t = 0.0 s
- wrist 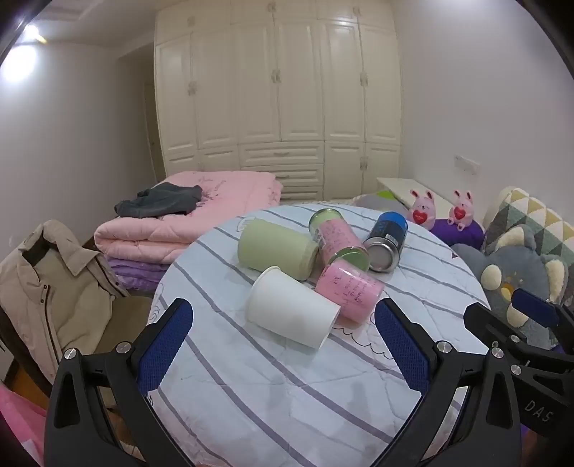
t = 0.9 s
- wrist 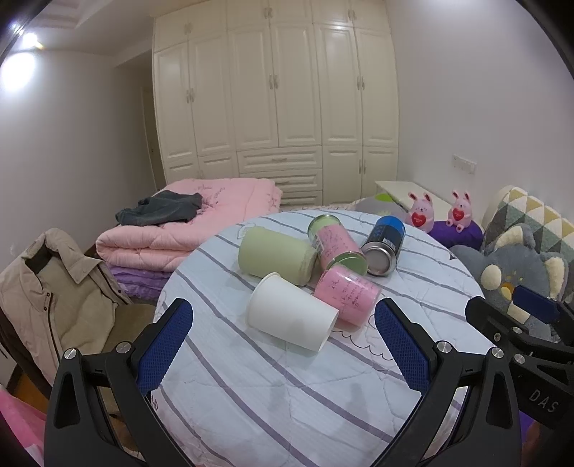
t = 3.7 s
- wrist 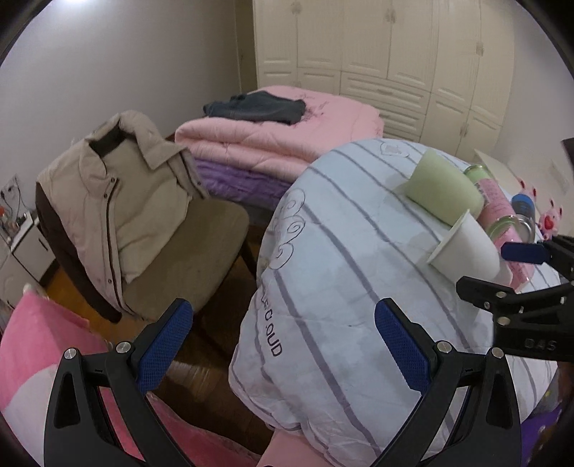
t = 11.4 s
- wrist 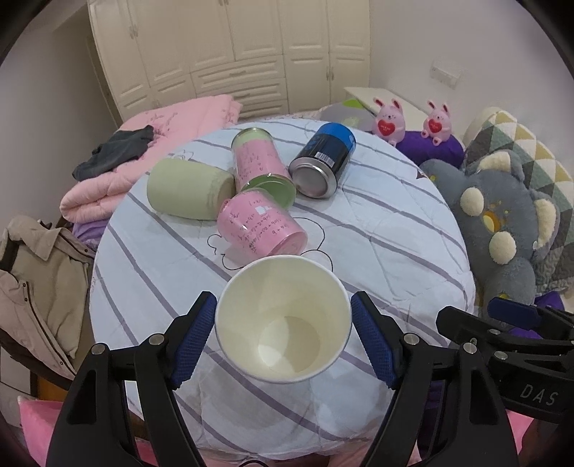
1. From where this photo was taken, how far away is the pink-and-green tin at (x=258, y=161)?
Close to 23.9 cm.
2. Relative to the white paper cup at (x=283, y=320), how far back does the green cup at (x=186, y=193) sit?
Estimated 9.4 cm.
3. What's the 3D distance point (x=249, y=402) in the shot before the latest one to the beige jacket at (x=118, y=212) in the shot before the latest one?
Best guess: 57.8 cm.
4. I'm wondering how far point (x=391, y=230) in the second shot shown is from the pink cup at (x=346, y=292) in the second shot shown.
Just about 17.1 cm.
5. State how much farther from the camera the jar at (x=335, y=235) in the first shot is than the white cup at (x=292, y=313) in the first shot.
Close to 10.6 cm.
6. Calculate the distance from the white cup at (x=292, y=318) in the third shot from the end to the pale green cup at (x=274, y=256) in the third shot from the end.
About 11.6 cm apart.
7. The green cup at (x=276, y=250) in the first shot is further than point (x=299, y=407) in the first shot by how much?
That's about 14.7 cm.
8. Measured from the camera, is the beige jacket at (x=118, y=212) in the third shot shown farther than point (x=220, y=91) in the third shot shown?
No.
